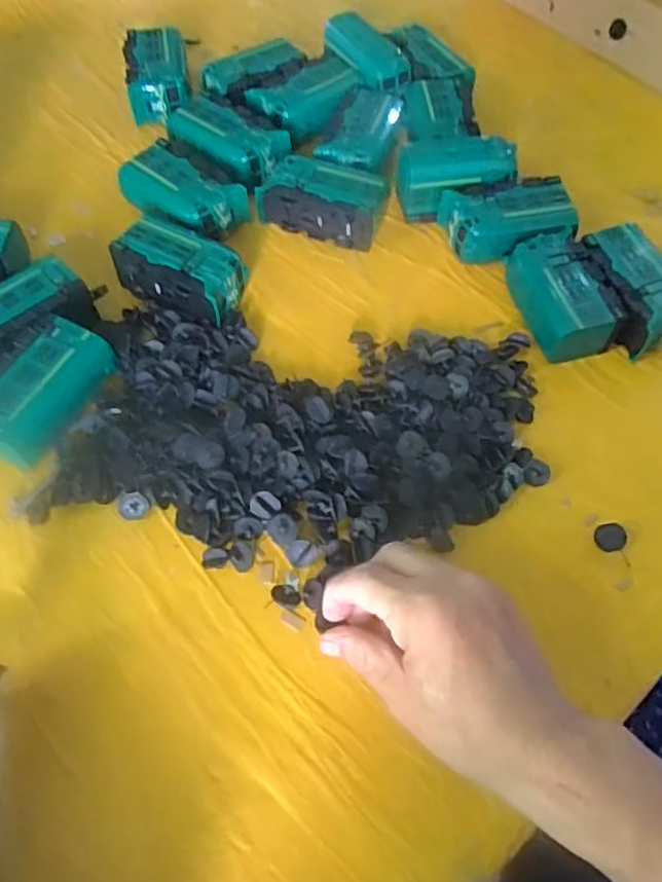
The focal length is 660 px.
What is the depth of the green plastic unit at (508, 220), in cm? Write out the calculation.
Endpoints: (438, 223), (573, 203)
Actual size ~ 10.6 cm
Size in the image = sqrt((573 - 438)**2 + (223 - 203)**2) = 136 px
Distance from the camera = focal length * actual size / size in the image = 660 * 10.6 / 136 = 51.4 cm
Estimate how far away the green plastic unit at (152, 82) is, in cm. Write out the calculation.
Endpoints: (153, 28), (161, 124)
Actual size ~ 8.9 cm
Size in the image = sqrt((161 - 153)**2 + (124 - 28)**2) = 96 px
Distance from the camera = focal length * actual size / size in the image = 660 * 8.9 / 96 = 61.2 cm
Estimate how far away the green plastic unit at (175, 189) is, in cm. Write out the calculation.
Endpoints: (126, 161), (238, 226)
Actual size ~ 10.3 cm
Size in the image = sqrt((238 - 126)**2 + (226 - 161)**2) = 129 px
Distance from the camera = focal length * actual size / size in the image = 660 * 10.3 / 129 = 52.7 cm
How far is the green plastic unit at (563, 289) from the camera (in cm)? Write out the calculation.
Endpoints: (527, 240), (595, 354)
Actual size ~ 9.6 cm
Size in the image = sqrt((595 - 527)**2 + (354 - 240)**2) = 133 px
Distance from the camera = focal length * actual size / size in the image = 660 * 9.6 / 133 = 47.6 cm
